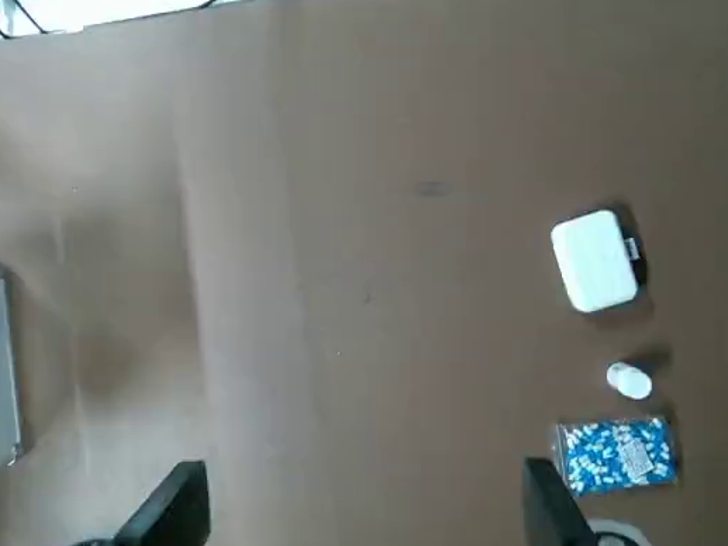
The real width of the blue packet is roughly 82 mm.
At its longest, the blue packet measures roughly 137 mm.
The blue packet appears at a camera distance of 652 mm.
